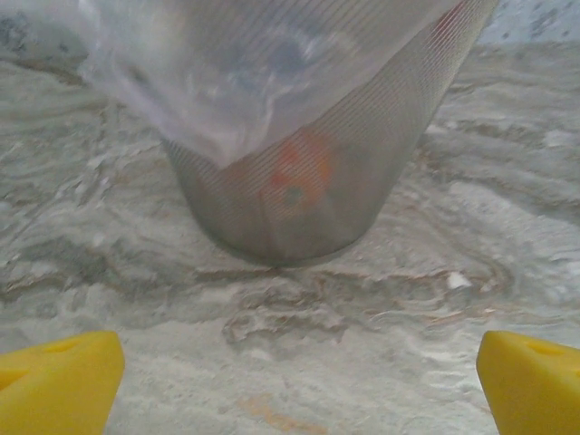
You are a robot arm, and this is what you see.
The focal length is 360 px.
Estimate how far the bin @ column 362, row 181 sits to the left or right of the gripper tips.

Roughly 1.8 in right for the bin @ column 362, row 181.

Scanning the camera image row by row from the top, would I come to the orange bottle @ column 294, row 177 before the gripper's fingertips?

Yep.

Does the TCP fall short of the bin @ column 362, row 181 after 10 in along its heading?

Nope

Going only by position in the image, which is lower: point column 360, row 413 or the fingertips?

Point column 360, row 413 is lower in the image.

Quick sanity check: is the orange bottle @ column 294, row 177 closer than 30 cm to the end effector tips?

Yep

